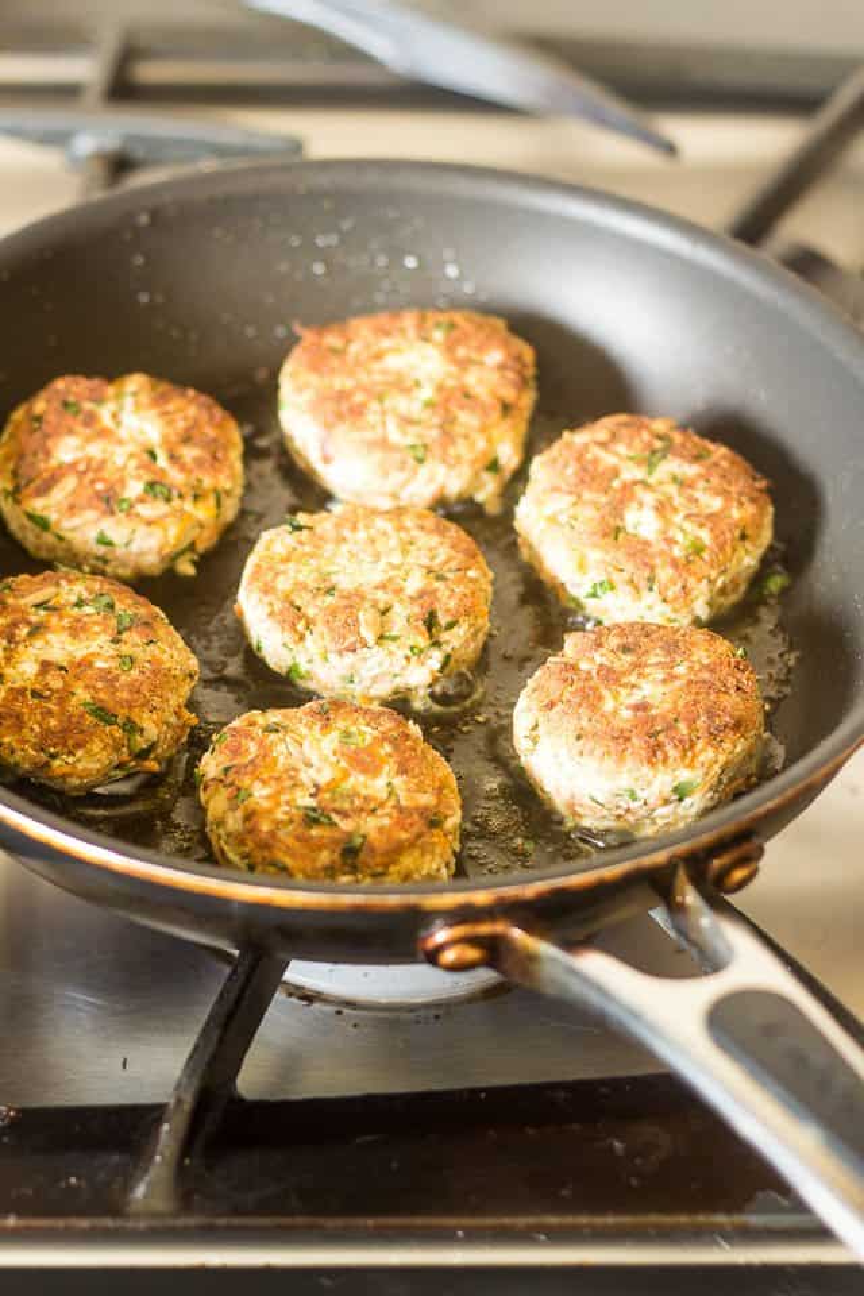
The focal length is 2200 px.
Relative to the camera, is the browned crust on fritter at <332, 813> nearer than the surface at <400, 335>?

Yes.

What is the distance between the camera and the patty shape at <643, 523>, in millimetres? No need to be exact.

Around 629 mm.

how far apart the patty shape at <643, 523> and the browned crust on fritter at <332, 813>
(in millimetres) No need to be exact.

Around 141 mm.

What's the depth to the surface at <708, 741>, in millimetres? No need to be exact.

Around 565 mm.

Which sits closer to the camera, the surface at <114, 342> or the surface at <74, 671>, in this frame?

The surface at <74, 671>.

